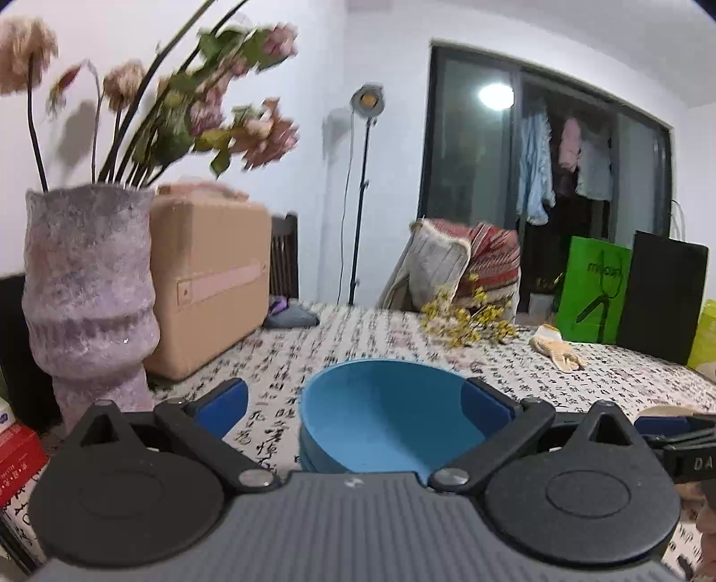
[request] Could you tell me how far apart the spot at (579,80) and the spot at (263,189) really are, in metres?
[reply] 2.63
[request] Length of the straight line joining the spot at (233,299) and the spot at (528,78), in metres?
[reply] 2.85
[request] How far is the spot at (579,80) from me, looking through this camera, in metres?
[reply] 1.80
